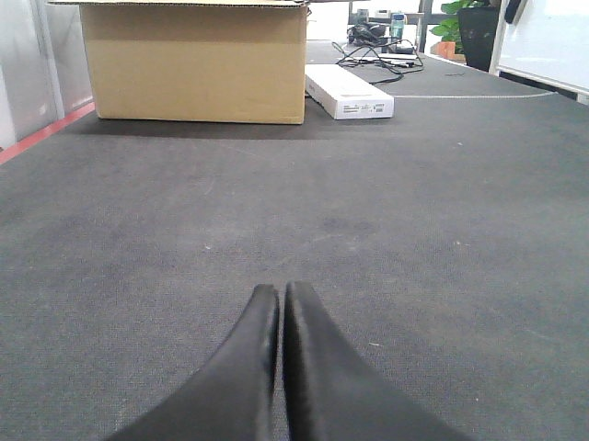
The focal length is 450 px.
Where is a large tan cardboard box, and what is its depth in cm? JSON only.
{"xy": [182, 60], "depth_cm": 82.7}
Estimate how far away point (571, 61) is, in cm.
144.1
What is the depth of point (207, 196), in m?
0.590
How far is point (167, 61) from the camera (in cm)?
82.8
